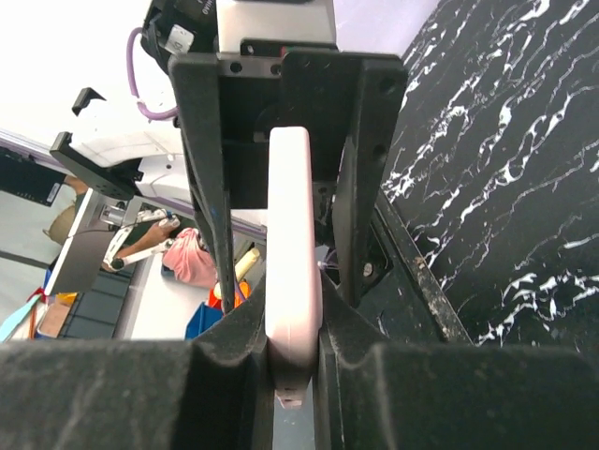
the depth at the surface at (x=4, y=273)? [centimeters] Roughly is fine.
252 cm

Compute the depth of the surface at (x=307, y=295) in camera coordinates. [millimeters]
87 mm

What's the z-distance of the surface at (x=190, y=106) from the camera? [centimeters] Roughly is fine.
16 cm

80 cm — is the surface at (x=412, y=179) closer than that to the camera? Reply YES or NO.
YES

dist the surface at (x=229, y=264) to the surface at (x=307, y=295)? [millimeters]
97 mm

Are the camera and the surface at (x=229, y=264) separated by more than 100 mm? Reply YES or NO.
YES

